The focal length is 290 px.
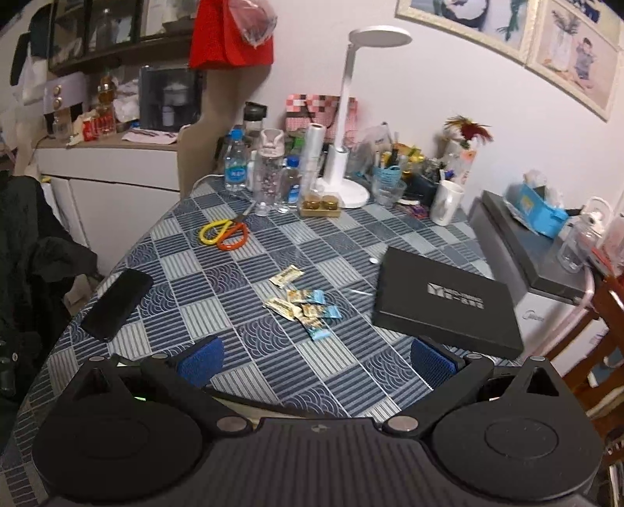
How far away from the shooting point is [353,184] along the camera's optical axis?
877mm

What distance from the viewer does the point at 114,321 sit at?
0.39 metres

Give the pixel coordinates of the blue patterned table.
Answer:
[250,281]

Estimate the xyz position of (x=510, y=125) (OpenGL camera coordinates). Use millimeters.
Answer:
(731, 549, -835)

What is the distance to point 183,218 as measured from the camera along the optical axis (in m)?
0.65

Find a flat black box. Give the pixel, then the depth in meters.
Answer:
[444, 302], 0.516 meters

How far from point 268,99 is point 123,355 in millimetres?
985

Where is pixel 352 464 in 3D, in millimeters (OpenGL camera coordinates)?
(6, -34, -42)

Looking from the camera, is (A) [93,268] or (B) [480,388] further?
(A) [93,268]

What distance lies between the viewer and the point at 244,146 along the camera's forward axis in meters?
0.71

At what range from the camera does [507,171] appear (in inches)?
37.51

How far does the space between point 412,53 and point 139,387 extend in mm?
1114

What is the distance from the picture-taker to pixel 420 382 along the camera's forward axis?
42.4 cm

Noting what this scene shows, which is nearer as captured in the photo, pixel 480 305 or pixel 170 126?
pixel 480 305

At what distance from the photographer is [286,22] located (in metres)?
0.75

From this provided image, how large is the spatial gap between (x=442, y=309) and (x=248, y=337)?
0.34m

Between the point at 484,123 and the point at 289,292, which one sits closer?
the point at 289,292

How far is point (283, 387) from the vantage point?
0.39 metres

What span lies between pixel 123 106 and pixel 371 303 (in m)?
1.14

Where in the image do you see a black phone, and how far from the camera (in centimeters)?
[117,304], 41.6 centimeters
